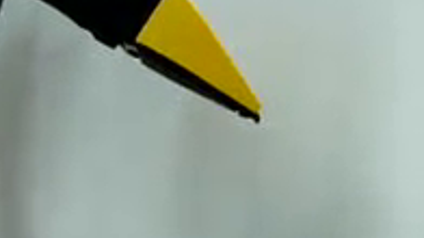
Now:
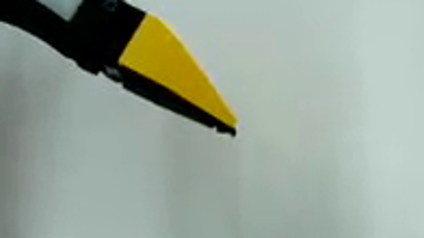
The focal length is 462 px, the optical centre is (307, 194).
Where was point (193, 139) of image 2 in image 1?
[213, 122]
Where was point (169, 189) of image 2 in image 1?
[184, 173]
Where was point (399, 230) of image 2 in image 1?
[417, 234]
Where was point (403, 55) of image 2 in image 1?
out of view
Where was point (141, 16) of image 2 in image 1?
out of view
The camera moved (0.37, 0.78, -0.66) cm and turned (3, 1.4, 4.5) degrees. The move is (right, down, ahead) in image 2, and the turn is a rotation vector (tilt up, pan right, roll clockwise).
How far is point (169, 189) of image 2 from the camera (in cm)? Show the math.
Same point in image 1: (184, 173)
Lens distortion: small
Corrected for the turn = (184, 173) rotated by (-3, -1.4, -4.5) degrees = (172, 207)
Parallax in y = 207 - 189 = 18 px
Pixels from centre = 207 - 194 = 13 px
Depth = (focal length · move down - pixels from centre · move ahead) / parallax = (462 · 0.78 - 13 · (-0.66)) / 18 = (360.36 - (-8.58)) / 18 = 368.94 / 18 = 20.5 cm
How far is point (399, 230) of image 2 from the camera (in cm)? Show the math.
Same point in image 1: (417, 234)
Lens distortion: small
Corrected for the turn = (417, 234) rotated by (-3, -1.4, -4.5) degrees = (409, 250)
Parallax in y = 250 - 230 = 20 px
Pixels from centre = 250 - 194 = 56 px
Depth = (focal length · move down - pixels from centre · move ahead) / parallax = (462 · 0.78 - 56 · (-0.66)) / 20 = (360.36 - (-36.96)) / 20 = 397.32 / 20 = 19.9 cm
